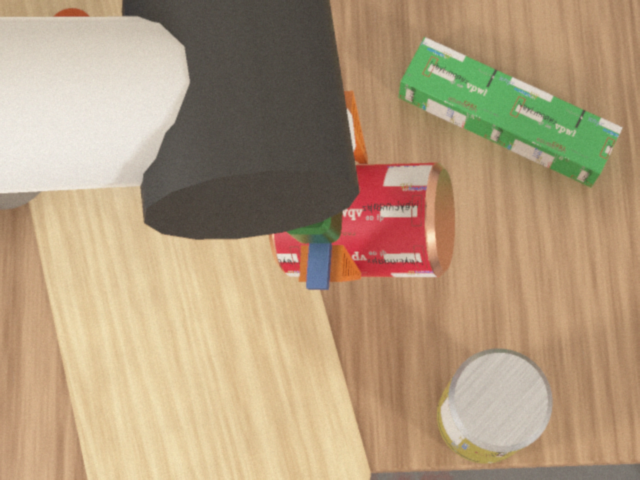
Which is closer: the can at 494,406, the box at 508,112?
can
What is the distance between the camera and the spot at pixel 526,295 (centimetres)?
96.1
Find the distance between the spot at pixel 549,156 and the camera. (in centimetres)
96.5
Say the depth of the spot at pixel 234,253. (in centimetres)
97.2
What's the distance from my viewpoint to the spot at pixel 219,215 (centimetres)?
55.4
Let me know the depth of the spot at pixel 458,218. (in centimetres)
97.9
